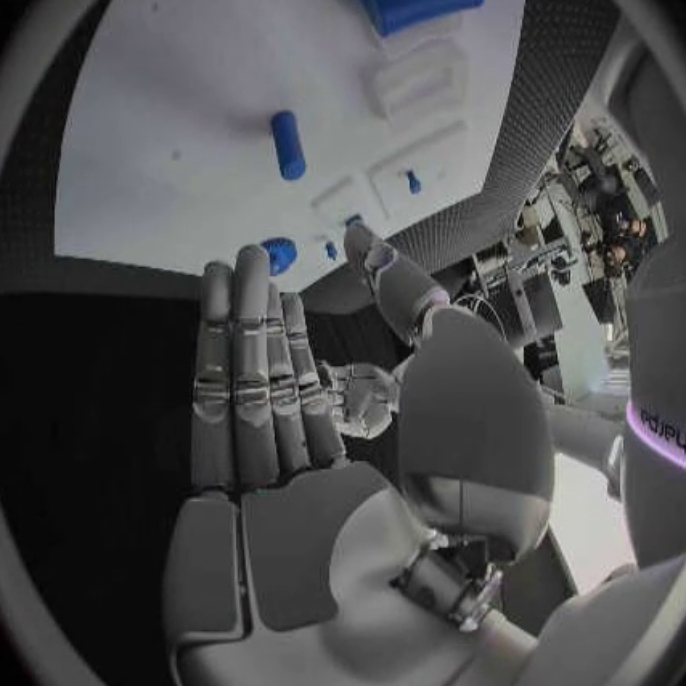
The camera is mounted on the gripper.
what is distance of the spot at pixel (354, 286) to the camera
55 centimeters.
Need depth of the spot at pixel (264, 182) from the camera.
Around 16 centimeters.
From this vantage point, how far off is the spot at pixel (315, 196)?
It's 21 centimeters away.
Which is farther from the spot the photo was taken from, the spot at pixel (510, 190) or the spot at pixel (355, 111)?
The spot at pixel (510, 190) is further.
How far away from the viewer does the spot at pixel (400, 159) sit?
Around 18 centimeters.
Tell me the distance from the camera to the spot at pixel (333, 273).
Somewhere near 43 centimeters.
Length of the straight line joining the spot at pixel (354, 286) and the spot at pixel (400, 159)?
About 38 centimeters.
